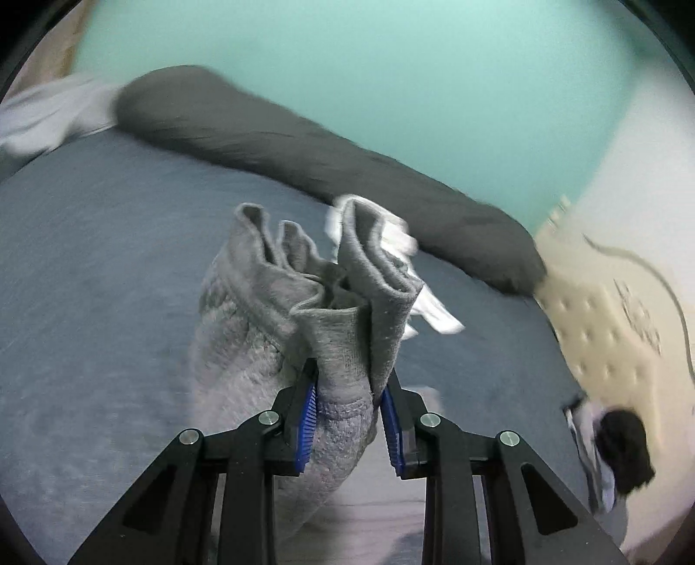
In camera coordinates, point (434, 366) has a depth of 47.5 cm.
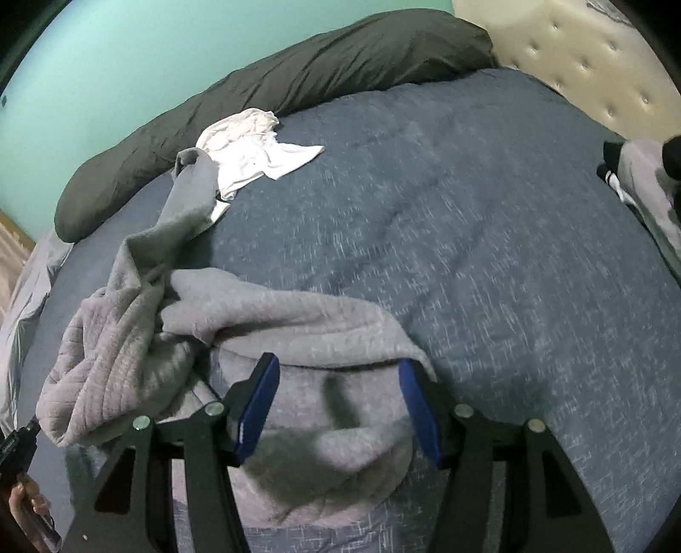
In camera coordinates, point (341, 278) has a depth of 25.1 cm.
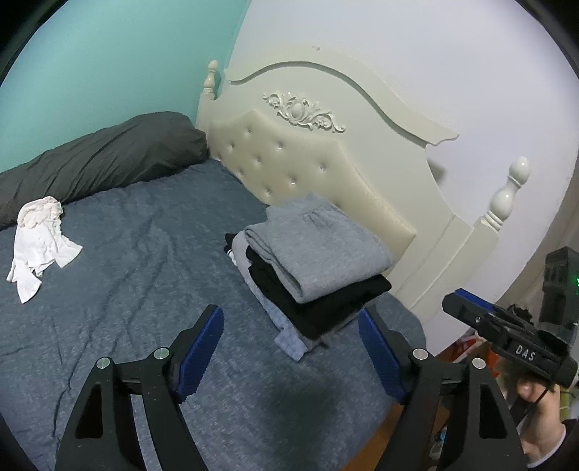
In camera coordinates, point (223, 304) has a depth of 51.5 cm.
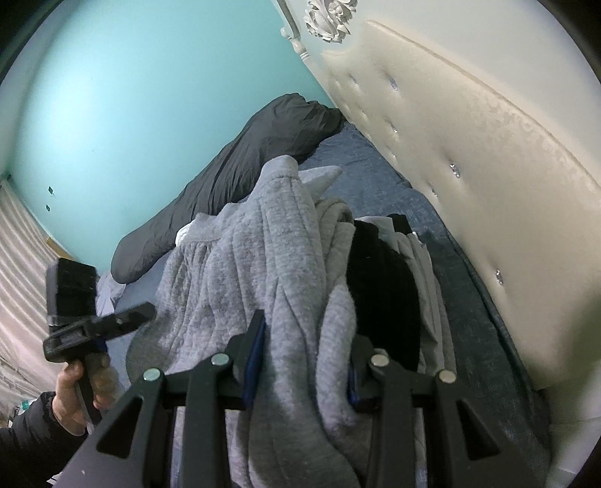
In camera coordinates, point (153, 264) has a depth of 125.6 cm.
